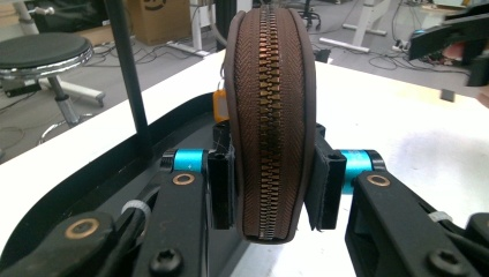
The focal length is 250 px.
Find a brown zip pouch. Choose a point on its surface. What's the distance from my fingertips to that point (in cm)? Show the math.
Where the fingertips would meet: at (265, 155), depth ≈ 11.4 cm
Brown zip pouch: at (269, 60), depth ≈ 7.4 cm
Ahead = object depth − fingertip depth = 7.4 − 11.4 = -4.0 cm
Right of the fingertips ≈ -0.2 cm
Down from the fingertips ≈ -3.1 cm
Straight-line distance = √(ahead² + right² + down²) = √((-4.0)² + (-0.2)² + (-3.1)²) = 5.1 cm
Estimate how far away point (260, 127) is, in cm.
7.8
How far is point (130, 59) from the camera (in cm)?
20.2
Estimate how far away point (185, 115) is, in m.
0.309
